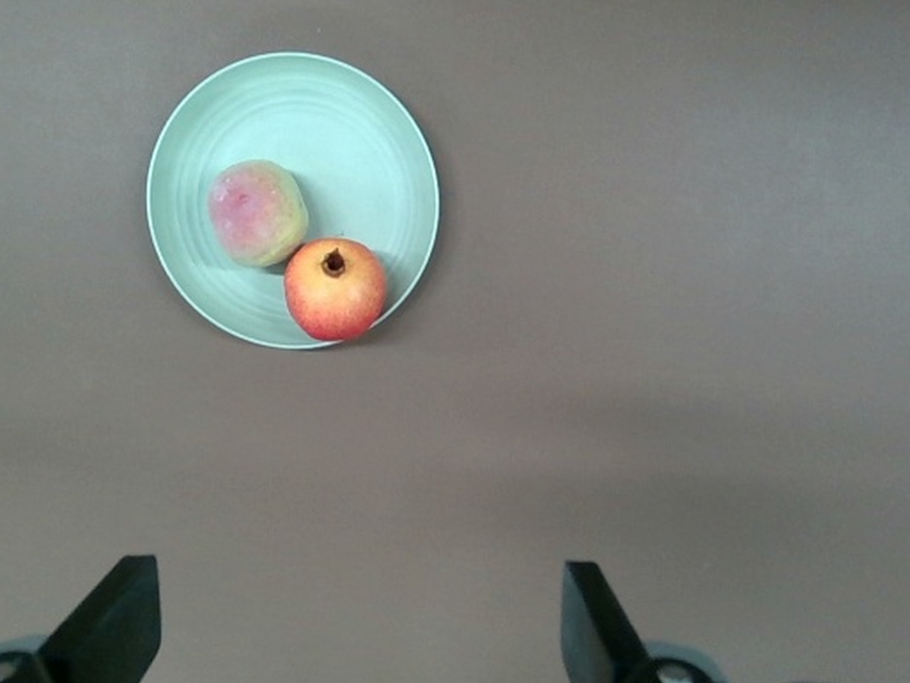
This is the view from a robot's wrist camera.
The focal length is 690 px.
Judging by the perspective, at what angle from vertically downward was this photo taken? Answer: 10 deg.
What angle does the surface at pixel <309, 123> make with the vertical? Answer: 88 deg.
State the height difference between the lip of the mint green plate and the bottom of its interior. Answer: 0.019 m.
